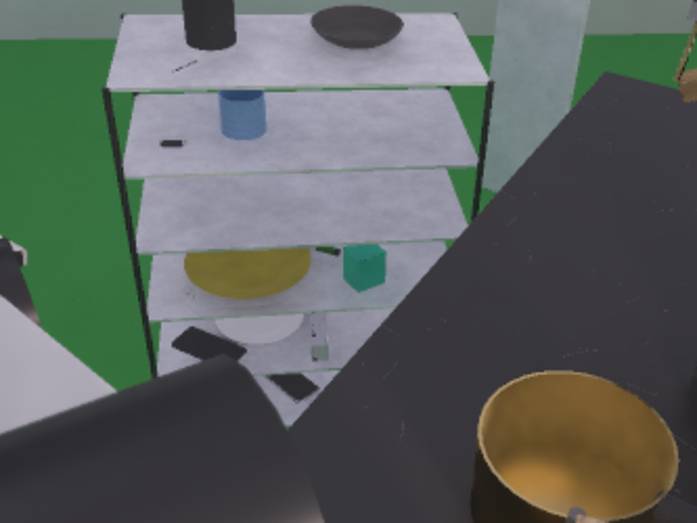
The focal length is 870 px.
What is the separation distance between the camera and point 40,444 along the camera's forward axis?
0.710 ft

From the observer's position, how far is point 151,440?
0.218 meters

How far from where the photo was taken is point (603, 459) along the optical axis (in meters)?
0.826

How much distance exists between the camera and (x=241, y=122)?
5.332 ft

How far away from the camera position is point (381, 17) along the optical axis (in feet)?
5.442

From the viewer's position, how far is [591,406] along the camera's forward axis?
806mm

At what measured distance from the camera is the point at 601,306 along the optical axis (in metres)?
1.024

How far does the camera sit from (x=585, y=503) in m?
0.784

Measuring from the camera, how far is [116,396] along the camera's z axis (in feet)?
0.783
